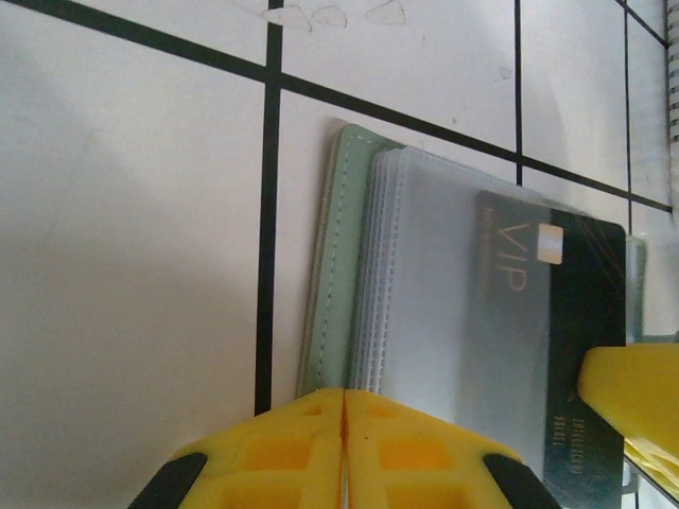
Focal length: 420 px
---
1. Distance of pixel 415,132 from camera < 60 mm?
No
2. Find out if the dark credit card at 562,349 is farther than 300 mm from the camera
No
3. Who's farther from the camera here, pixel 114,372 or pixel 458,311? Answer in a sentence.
Comparing pixel 458,311 and pixel 114,372, the more distant object is pixel 458,311.
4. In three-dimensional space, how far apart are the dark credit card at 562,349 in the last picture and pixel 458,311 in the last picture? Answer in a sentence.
Measured point to point, the dark credit card at 562,349 in the last picture and pixel 458,311 in the last picture are 50 mm apart.
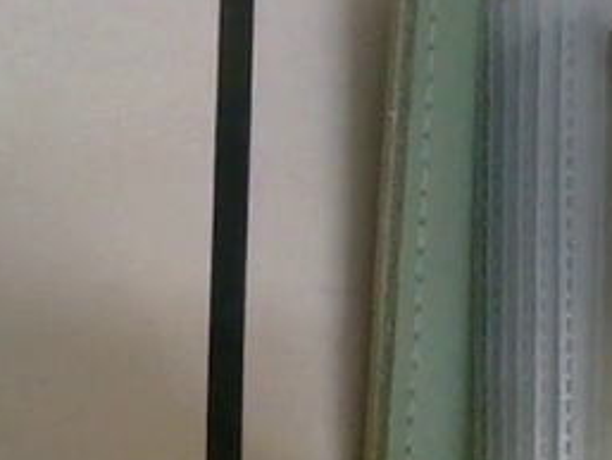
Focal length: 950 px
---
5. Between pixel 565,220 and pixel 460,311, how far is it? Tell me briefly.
The 3D distance between pixel 460,311 and pixel 565,220 comes to 14 mm.
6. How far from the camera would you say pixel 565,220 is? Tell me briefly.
Pixel 565,220 lies at roughly 96 mm from the camera.
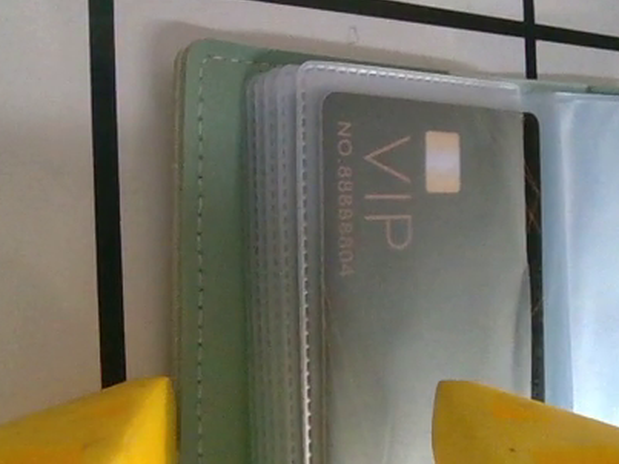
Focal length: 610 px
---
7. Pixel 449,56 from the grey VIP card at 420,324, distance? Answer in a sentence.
The distance of pixel 449,56 from the grey VIP card at 420,324 is about 59 mm.
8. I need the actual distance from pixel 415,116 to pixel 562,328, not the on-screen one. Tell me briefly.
distance from pixel 415,116 to pixel 562,328 is roughly 60 mm
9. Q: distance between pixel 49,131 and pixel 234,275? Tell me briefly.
Straight-line distance, pixel 49,131 to pixel 234,275: 37 mm.
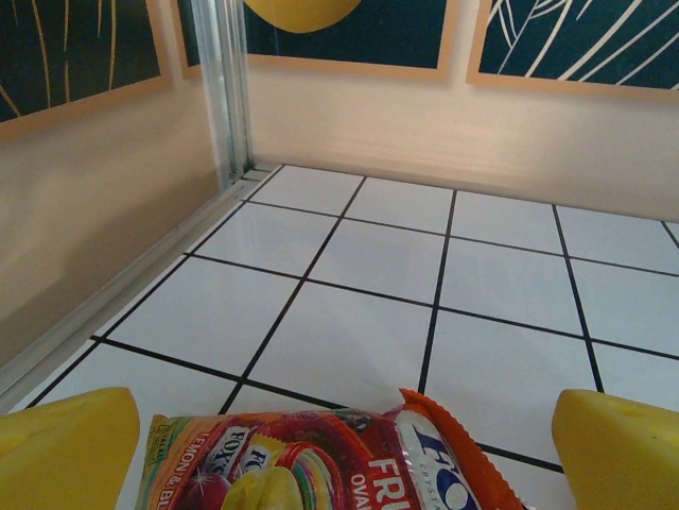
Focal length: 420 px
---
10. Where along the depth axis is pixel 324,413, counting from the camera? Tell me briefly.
The z-distance from the camera to pixel 324,413 is 182 mm.
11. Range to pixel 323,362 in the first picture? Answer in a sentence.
Pixel 323,362 in the first picture appears at a camera distance of 97 mm.
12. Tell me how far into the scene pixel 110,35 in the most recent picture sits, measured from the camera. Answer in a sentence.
Pixel 110,35 in the most recent picture sits 341 mm from the camera.
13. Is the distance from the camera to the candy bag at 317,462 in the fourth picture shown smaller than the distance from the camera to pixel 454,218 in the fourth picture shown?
Yes
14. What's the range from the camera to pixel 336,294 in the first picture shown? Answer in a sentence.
The distance between the lens and pixel 336,294 in the first picture shown is 99 mm.
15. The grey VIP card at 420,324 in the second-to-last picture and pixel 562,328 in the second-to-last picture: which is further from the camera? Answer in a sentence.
Ranking the grey VIP card at 420,324 in the second-to-last picture and pixel 562,328 in the second-to-last picture by depth, the farther comes out as pixel 562,328 in the second-to-last picture.
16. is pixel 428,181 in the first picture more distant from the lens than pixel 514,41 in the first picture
No
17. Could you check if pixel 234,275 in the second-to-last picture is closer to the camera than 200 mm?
Yes
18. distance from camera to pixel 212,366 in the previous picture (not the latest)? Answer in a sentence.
The scene depth at pixel 212,366 in the previous picture (not the latest) is 102 mm.
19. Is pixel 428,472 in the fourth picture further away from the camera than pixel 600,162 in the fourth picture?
No
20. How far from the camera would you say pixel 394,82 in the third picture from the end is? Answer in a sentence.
Looking through the camera, pixel 394,82 in the third picture from the end is about 102 mm away.
